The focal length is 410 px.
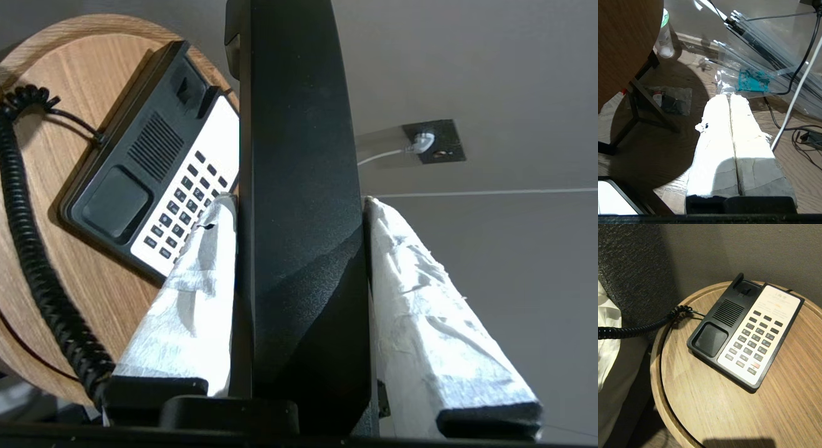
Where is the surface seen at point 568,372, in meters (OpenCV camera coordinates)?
(0.544, 0.302, 0.864)

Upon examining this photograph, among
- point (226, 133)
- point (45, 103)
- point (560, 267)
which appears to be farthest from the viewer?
point (560, 267)

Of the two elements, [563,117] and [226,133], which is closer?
[226,133]

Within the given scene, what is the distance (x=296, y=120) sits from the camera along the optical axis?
12.1 centimetres

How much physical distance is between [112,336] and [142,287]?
2.34 inches

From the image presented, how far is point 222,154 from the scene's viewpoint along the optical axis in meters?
0.470

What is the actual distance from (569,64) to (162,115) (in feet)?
1.840

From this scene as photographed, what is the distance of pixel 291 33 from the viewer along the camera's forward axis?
136mm

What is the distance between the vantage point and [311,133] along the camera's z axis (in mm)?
120

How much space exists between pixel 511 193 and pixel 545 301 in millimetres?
255

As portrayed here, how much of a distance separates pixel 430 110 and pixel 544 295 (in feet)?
1.647

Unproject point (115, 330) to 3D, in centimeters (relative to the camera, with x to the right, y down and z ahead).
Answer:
(-18.5, 10.7, 39.1)

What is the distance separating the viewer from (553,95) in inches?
26.15

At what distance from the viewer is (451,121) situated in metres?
0.755

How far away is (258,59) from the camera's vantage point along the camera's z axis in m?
0.128

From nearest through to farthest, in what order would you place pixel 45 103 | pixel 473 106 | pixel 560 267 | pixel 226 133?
1. pixel 45 103
2. pixel 226 133
3. pixel 473 106
4. pixel 560 267

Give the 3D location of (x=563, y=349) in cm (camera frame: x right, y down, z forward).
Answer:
(54.4, 26.0, 87.8)

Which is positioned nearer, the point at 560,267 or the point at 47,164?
the point at 47,164

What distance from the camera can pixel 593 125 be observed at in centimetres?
73.0

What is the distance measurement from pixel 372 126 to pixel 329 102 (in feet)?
2.275

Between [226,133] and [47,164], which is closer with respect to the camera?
[47,164]

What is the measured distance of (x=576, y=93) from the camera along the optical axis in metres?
0.655

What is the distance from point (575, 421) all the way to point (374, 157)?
656 mm
